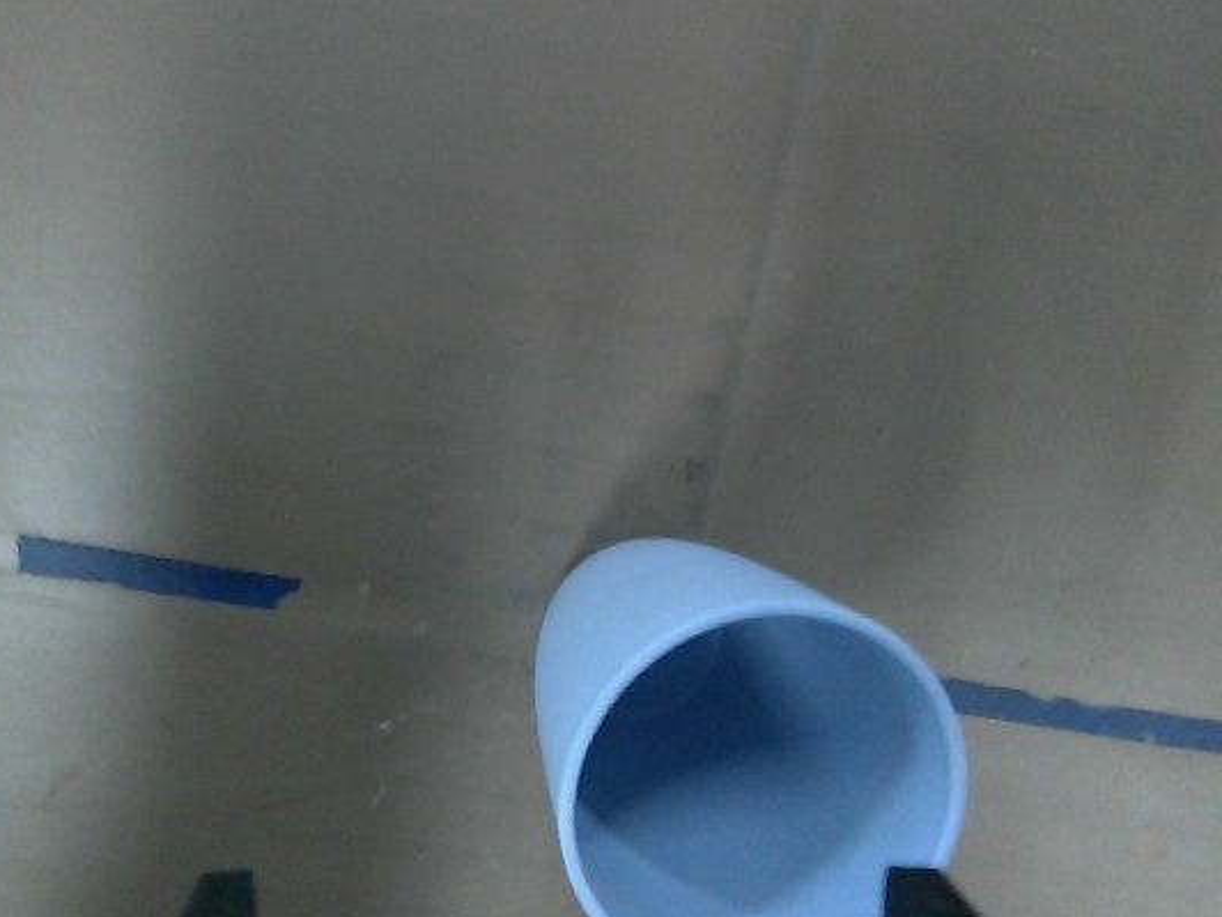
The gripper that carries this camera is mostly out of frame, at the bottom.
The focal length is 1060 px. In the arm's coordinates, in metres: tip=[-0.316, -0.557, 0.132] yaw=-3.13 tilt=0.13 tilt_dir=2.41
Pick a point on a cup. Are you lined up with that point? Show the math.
Cup: pixel (754, 750)
Spot straight below the gripper: (541, 773)
Gap right in the image ≈ 0.065 m
Gap up in the image ≈ -0.029 m (as if seen from straight overhead; perspective puts the point's pixel above the landing spot)
Image right, in the arm's axes = (cos(yaw), sin(yaw)) = (cos(-3.13), sin(-3.13)) = (-1.000, -0.012)
Image up, in the arm's axes = (-sin(yaw), cos(yaw)) = (0.012, -1.000)
Move = gap right × image right + gap up × image up = 0.065 × (-1.000, -0.012) + (-0.029) × (0.012, -1.000) = (-0.065, 0.028) m
New position = tip + move = (-0.316, -0.557) + (-0.065, 0.028) = (-0.381, -0.529) m
Distance to move = √((-0.065)² + 0.028²) = 0.071 m
Lined up (within 0.02 m)? 0.071 ≥ 0.02, so no
